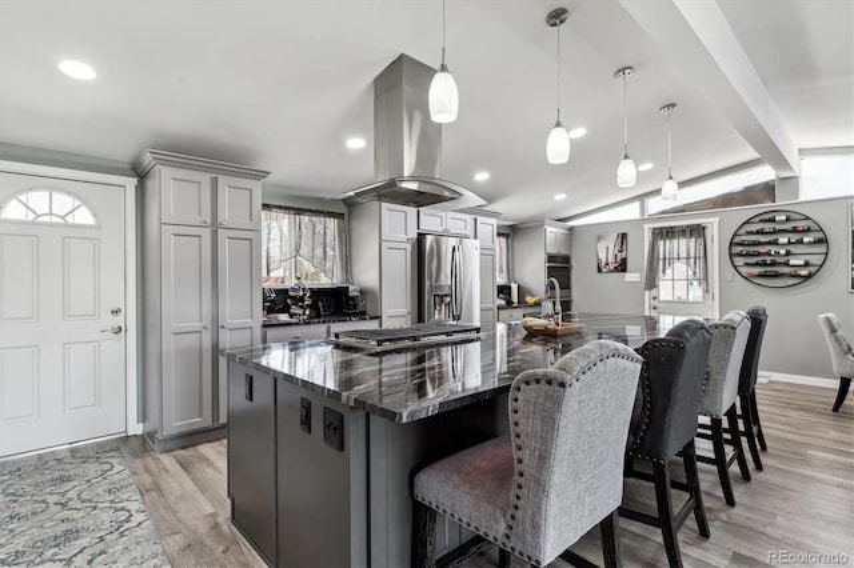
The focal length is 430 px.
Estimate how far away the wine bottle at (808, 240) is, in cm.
493.4
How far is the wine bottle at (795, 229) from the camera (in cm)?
500.8
